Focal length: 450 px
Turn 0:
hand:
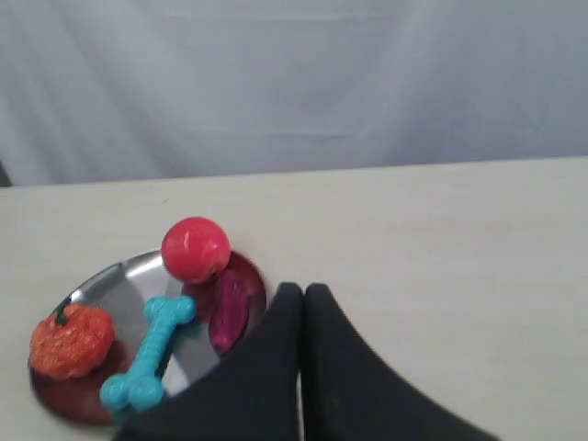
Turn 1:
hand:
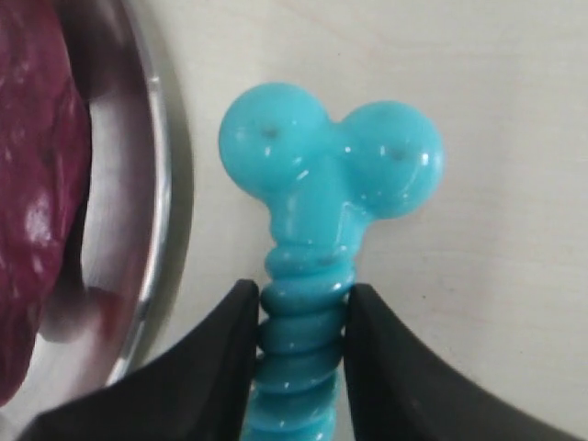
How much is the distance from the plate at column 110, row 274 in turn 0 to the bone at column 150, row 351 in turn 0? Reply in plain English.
Around 16.5 cm.
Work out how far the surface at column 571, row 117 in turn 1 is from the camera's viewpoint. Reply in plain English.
15.1 cm from the camera.
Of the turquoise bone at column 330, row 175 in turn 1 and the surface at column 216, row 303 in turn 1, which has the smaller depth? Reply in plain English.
Closer: the turquoise bone at column 330, row 175 in turn 1
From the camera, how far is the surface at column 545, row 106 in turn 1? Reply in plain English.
15.1 cm from the camera.
